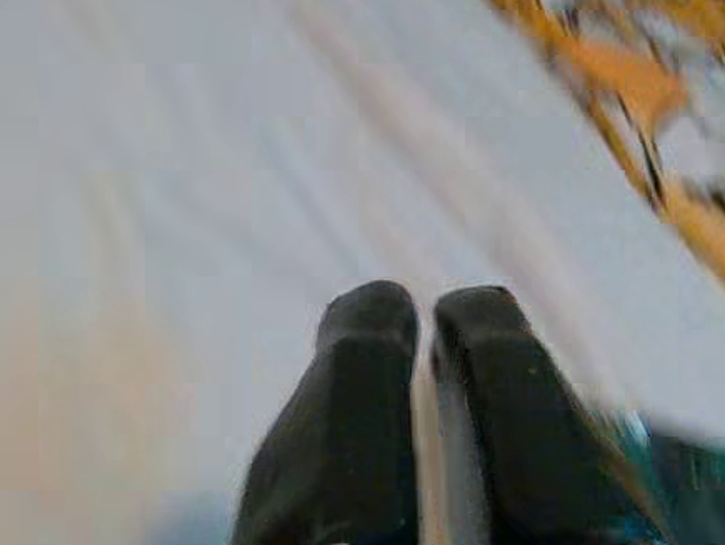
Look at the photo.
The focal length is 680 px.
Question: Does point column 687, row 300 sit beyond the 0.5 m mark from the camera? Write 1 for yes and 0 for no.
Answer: 0

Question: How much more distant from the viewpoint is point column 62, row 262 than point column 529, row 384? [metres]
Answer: Estimated 0.120 m.

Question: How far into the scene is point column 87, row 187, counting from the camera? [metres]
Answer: The depth is 0.214 m.

